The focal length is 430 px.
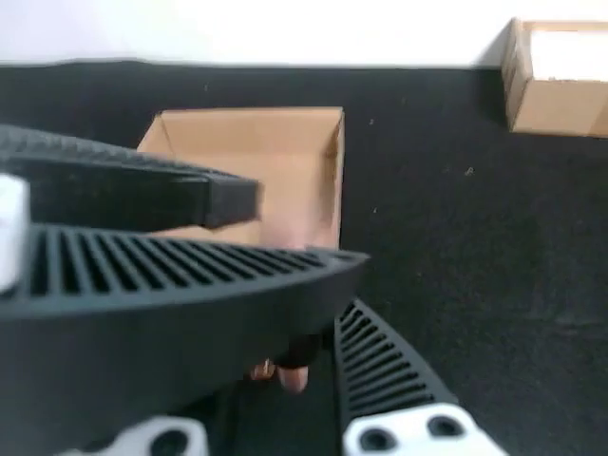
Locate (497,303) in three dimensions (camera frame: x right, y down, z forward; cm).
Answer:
(11.1, 4.6, 26.1)

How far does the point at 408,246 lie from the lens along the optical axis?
297 millimetres

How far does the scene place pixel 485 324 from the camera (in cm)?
25.2

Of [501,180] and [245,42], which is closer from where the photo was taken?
[501,180]

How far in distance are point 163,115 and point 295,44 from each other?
0.185 m

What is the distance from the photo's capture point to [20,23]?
50.0cm

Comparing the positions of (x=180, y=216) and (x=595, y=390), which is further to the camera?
(x=595, y=390)

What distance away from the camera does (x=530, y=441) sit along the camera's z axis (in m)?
0.208

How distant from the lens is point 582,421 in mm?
212

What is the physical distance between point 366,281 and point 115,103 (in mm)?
354

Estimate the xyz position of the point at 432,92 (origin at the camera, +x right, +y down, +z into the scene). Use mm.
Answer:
(119, -136, 432)

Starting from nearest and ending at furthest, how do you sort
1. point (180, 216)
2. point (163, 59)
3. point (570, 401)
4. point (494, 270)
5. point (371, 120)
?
point (180, 216), point (570, 401), point (494, 270), point (371, 120), point (163, 59)

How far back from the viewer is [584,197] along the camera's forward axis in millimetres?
318

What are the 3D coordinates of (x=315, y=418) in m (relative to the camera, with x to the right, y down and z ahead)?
(0.001, 0.100, 0.226)

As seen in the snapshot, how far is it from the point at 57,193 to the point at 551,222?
30.2 cm

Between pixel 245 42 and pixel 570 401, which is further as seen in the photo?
pixel 245 42

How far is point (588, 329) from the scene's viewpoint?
245mm

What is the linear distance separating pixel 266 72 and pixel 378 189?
0.758 feet

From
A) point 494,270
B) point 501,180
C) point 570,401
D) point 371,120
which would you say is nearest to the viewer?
point 570,401

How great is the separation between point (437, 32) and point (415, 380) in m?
0.433

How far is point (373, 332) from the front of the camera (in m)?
0.107

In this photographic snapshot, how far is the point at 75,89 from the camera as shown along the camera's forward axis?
1.616 ft

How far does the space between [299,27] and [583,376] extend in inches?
15.95
